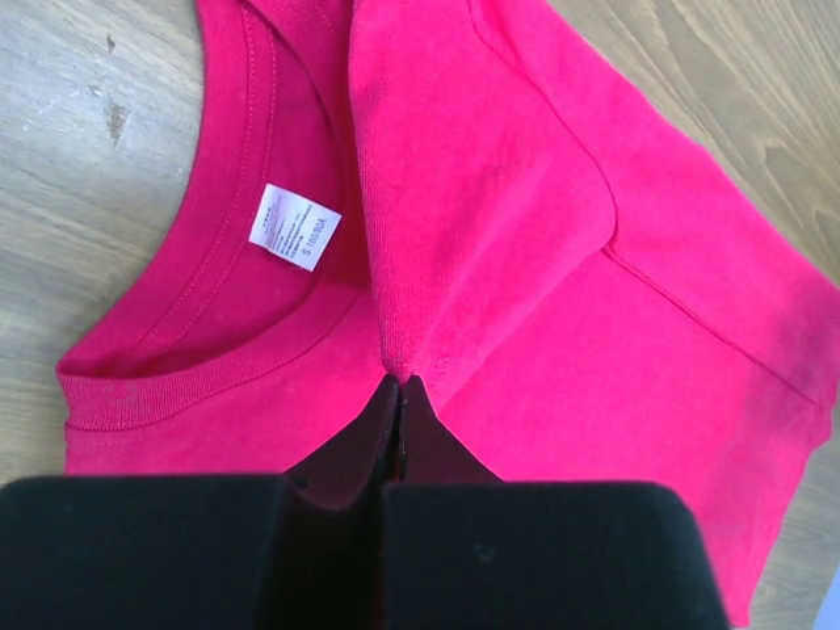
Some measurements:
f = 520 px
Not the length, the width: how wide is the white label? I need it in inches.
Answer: 1.0 inches
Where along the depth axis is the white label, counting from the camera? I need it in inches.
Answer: 7.8 inches
